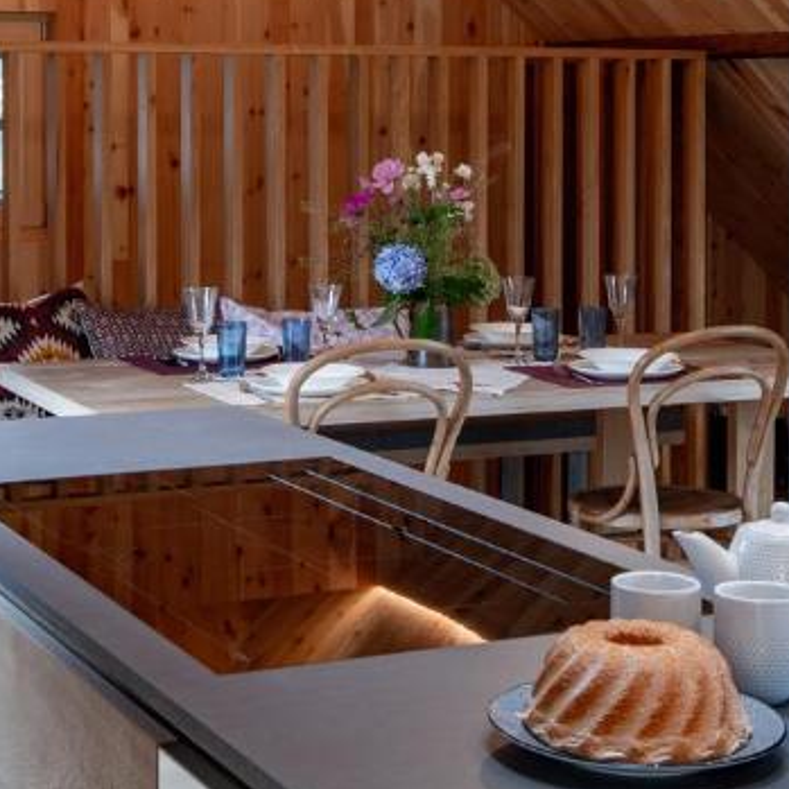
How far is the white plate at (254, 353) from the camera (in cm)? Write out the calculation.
Edges: (168, 357), (279, 349)
True size: about 27.8 cm
Size in pixels = sqrt((279 - 168)^2 + (357 - 349)^2) = 111 px
Focal length: about 2020 px
Depth = focal length * true size / size in pixels = 2020 * 27.8 / 111 = 505.9 cm
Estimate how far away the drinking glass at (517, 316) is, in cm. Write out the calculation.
Edges: (520, 274), (514, 349)
True size: about 19.3 cm
Size in pixels = sqrt((520 - 514)^2 + (349 - 274)^2) = 75 px
Depth = focal length * true size / size in pixels = 2020 * 19.3 / 75 = 519.8 cm
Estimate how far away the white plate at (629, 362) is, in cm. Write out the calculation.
Edges: (567, 367), (685, 367)
True size: about 27.2 cm
Size in pixels = 685 - 567 = 118 px
Depth = focal length * true size / size in pixels = 2020 * 27.2 / 118 = 465.6 cm
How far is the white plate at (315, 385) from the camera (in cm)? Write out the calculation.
Edges: (245, 383), (366, 372)
True size: about 26.5 cm
Size in pixels = sqrt((366 - 245)^2 + (383 - 372)^2) = 121 px
Depth = focal length * true size / size in pixels = 2020 * 26.5 / 121 = 442.4 cm
